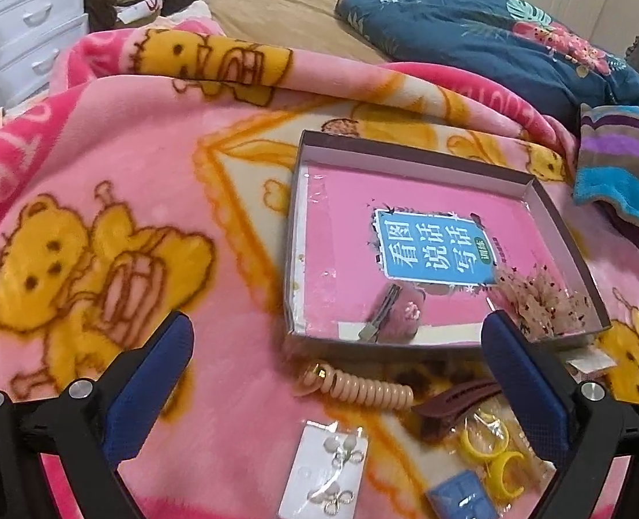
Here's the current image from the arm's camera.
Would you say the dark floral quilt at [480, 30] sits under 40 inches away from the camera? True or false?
true

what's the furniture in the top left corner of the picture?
It's a white set of drawers.

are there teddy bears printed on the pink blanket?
Yes, the pink blanket has yellow teddy bears printed on it.

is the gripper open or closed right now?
The gripper is open, with a wide gap between its two fingers.

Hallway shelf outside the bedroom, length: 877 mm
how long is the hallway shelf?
The hallway shelf is 877 mm long.

